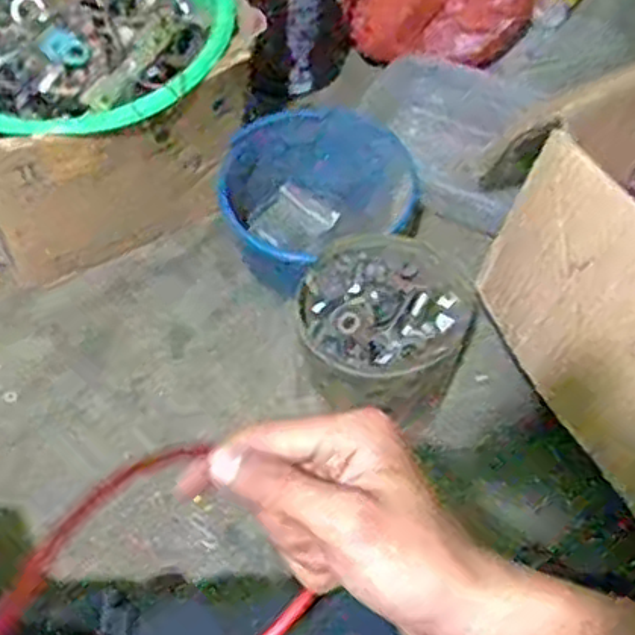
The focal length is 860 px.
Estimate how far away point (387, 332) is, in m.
0.701
